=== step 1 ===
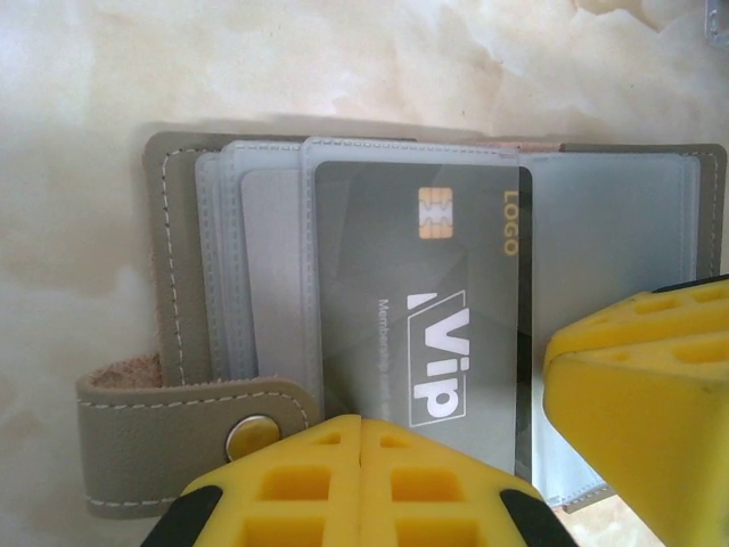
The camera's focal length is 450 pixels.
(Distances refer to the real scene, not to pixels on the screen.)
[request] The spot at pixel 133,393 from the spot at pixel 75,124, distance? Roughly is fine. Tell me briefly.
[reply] Looks like 0.05 m.
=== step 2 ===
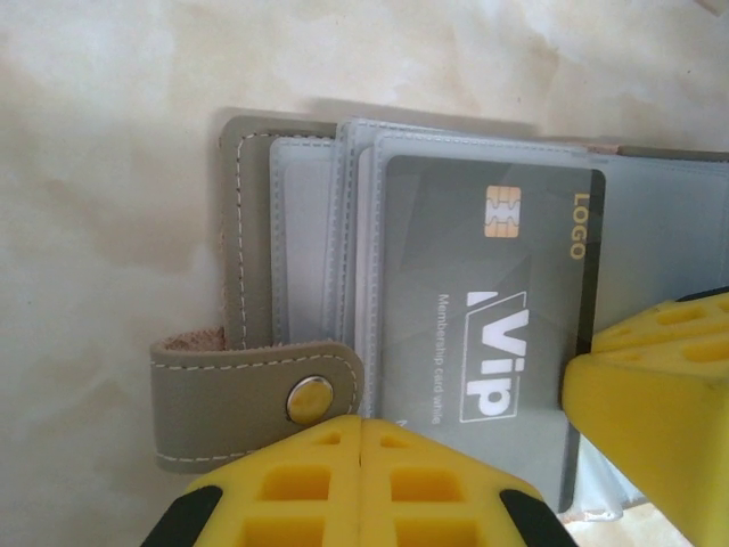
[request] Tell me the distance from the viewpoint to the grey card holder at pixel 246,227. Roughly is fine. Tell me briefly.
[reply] 0.09 m or so.
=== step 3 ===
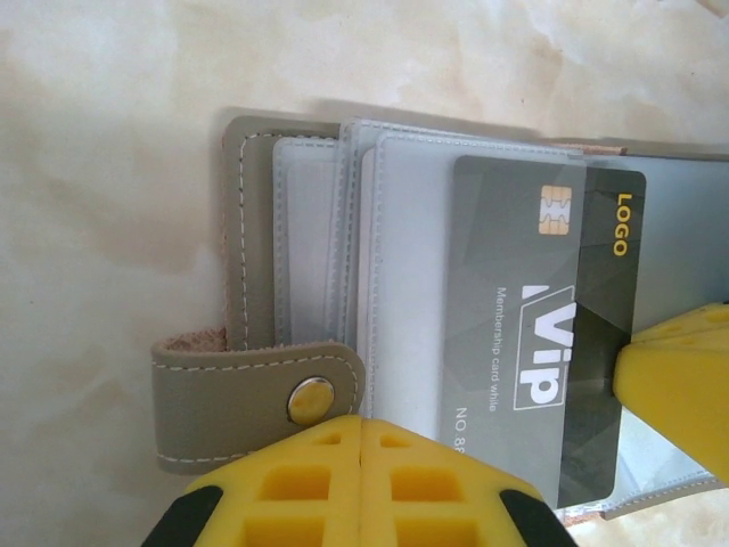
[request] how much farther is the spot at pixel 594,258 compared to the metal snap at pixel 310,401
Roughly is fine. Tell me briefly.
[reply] I'd say 0.03 m.
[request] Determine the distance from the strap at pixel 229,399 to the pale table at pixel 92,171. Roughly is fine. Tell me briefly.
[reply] ~0.05 m
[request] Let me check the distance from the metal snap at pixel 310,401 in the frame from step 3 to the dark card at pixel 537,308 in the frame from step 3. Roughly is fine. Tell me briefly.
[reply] Looks like 0.06 m.
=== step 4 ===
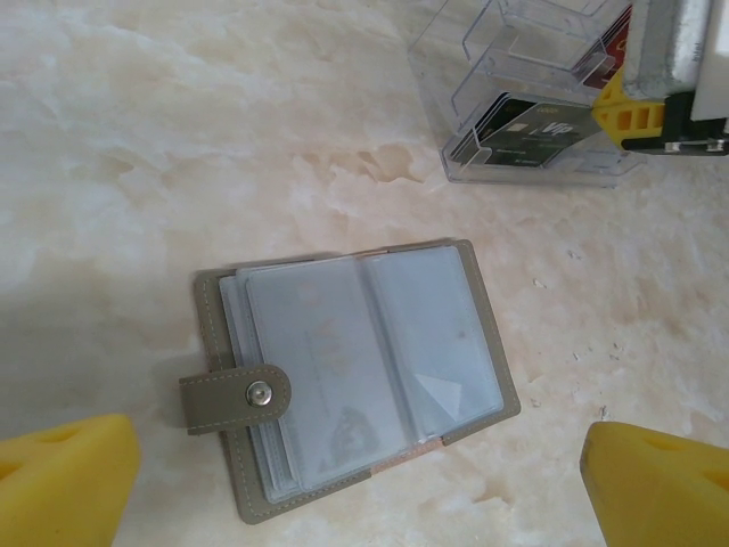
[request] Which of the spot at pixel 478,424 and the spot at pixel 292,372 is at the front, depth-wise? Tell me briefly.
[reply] The spot at pixel 292,372 is nearer the lens.
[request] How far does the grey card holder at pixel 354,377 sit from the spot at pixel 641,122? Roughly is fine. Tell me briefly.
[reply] Close to 0.20 m.
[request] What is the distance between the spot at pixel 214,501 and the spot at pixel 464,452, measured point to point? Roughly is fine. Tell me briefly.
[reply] ~0.12 m
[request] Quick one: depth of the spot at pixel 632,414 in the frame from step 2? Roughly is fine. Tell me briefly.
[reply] Its depth is about 0.09 m.
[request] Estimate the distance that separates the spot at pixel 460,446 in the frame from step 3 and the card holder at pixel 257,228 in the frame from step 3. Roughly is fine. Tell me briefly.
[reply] Around 0.07 m, point to point.
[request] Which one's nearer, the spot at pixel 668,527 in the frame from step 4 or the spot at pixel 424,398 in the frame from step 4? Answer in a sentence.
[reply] The spot at pixel 668,527 in the frame from step 4 is nearer the lens.
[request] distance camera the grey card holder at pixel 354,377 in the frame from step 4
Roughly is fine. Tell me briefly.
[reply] I'd say 0.20 m.
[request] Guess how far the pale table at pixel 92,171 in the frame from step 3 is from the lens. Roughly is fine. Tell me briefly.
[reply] Somewhere near 0.08 m.
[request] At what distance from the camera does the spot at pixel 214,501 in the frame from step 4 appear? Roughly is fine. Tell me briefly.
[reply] About 0.17 m.
